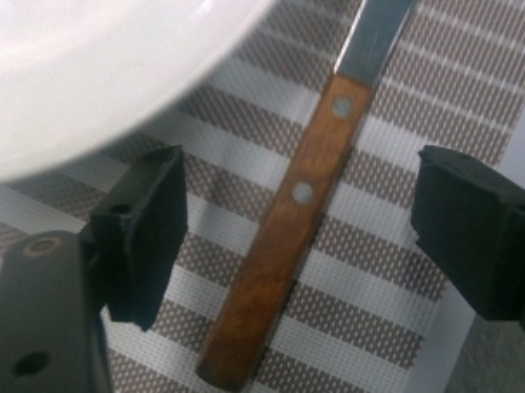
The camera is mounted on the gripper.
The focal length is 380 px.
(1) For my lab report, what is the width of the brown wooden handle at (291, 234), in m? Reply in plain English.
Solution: The brown wooden handle at (291, 234) has a width of 0.014 m.
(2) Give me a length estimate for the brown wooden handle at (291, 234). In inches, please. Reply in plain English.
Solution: The longest visible dimension of the brown wooden handle at (291, 234) is 3.8 in.
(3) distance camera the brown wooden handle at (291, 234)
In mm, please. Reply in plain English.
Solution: Seen from the camera, the brown wooden handle at (291, 234) lies at a depth of 108 mm.
